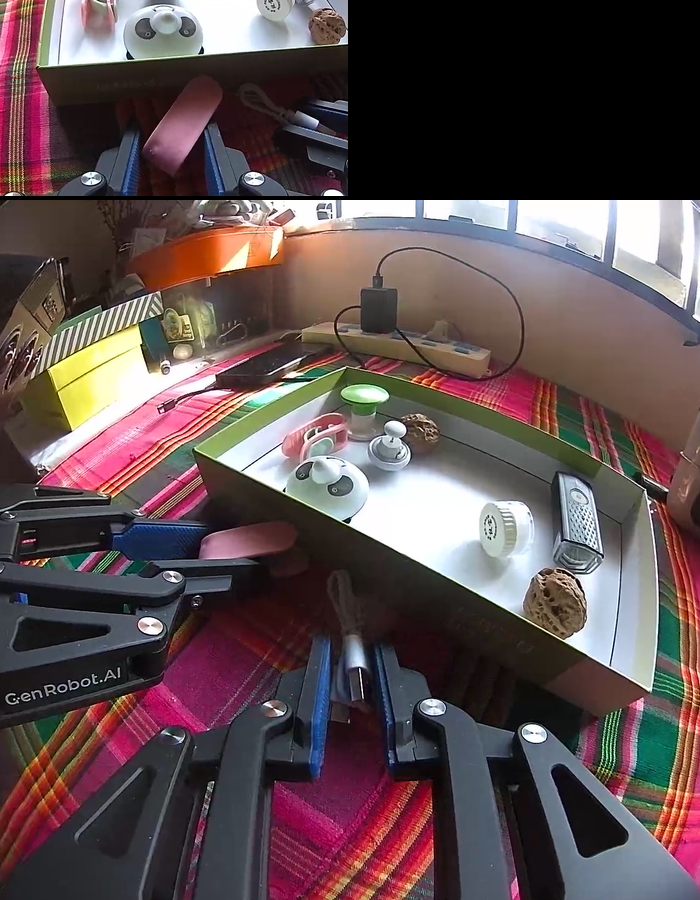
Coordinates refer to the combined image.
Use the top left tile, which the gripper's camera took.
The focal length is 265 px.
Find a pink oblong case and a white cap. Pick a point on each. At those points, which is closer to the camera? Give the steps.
Pink oblong case: at (184, 126), depth ≈ 11.1 cm
White cap: at (275, 0), depth ≈ 17.6 cm
Compare the depths: 11.1 < 17.6
Closer: pink oblong case
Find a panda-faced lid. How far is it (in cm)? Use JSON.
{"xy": [163, 32], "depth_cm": 14.1}
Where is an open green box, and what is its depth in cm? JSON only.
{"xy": [128, 81], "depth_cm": 11.9}
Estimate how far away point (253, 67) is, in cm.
13.2
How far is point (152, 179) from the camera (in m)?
0.115
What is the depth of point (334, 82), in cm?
16.3
